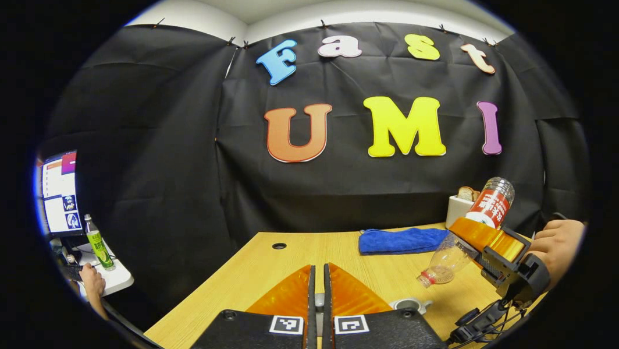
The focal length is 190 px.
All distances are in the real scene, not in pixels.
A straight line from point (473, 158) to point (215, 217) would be 1227 millimeters long.
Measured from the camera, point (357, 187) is 715 millimeters away.
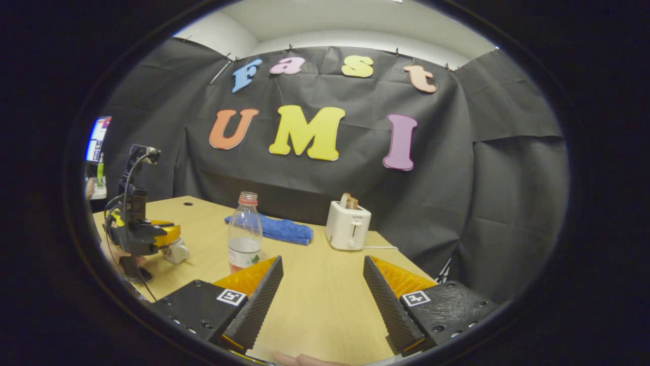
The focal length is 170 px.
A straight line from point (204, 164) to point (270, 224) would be 702 millimeters long.
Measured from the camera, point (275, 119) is 793 millimeters away.
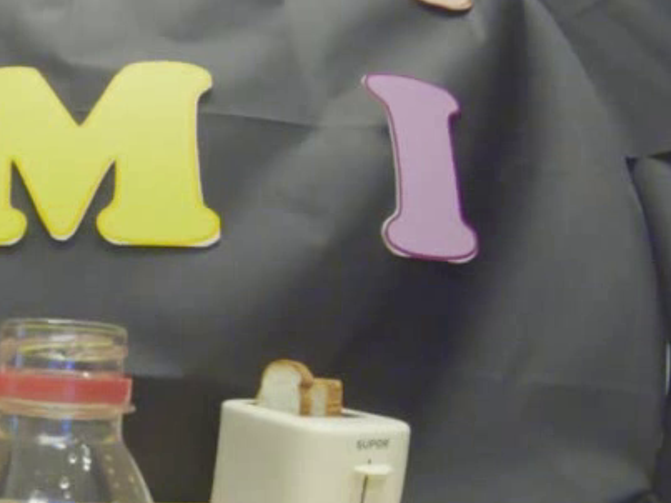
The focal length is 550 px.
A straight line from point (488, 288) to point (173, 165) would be 460 millimeters long.
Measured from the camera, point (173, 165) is 661 millimeters away.
